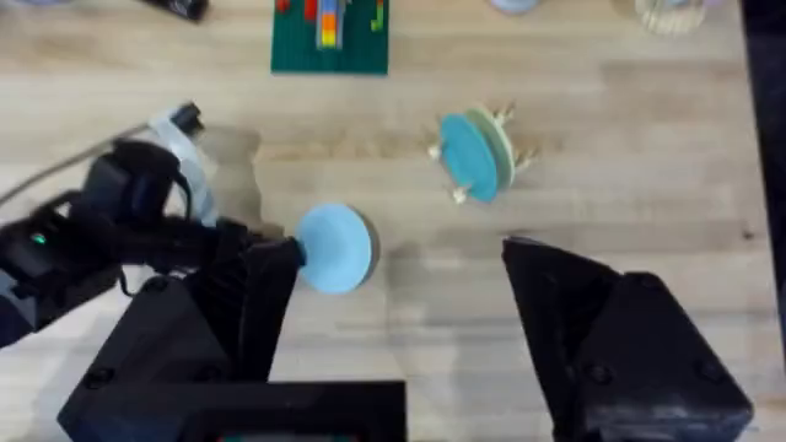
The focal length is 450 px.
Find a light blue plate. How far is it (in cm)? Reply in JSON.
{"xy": [334, 235], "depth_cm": 58.3}
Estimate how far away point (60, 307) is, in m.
0.372
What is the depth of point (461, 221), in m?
0.594
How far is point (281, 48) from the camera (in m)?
0.621
